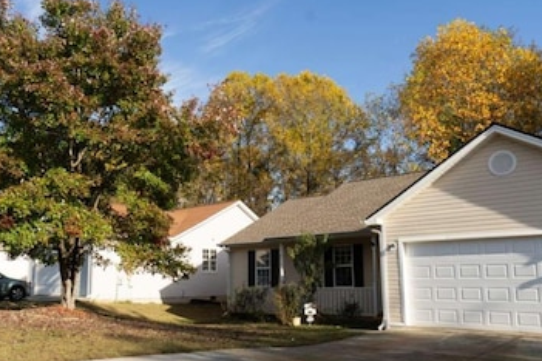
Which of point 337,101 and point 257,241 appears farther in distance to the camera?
point 337,101

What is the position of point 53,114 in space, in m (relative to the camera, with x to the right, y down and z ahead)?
(-5.60, -1.68, 13.05)

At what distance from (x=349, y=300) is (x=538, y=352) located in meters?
7.74

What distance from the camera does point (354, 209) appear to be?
18.5 meters

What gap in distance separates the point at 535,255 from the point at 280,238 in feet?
27.0

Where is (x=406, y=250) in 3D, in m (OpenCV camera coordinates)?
(3.63, 1.92, 14.24)

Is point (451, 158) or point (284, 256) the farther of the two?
point (284, 256)

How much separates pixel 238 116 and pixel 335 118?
21.3m

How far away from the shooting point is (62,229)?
41.6 ft

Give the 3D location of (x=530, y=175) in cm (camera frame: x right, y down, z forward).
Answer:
(608, -10, 1280)

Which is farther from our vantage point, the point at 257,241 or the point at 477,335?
the point at 257,241

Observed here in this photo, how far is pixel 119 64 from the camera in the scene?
13812 mm

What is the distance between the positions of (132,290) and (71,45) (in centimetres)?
1354

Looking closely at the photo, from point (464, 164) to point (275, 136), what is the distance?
2307cm

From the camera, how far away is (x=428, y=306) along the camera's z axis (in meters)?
13.6

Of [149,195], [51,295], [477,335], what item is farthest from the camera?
[51,295]

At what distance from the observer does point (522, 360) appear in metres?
8.74

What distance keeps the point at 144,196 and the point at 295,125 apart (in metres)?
22.0

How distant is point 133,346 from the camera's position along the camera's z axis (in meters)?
9.14

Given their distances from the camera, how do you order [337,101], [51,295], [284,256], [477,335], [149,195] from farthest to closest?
[337,101]
[51,295]
[284,256]
[149,195]
[477,335]

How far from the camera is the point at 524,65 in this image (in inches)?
1104

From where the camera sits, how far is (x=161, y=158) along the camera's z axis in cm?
1487

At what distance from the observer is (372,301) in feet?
53.9
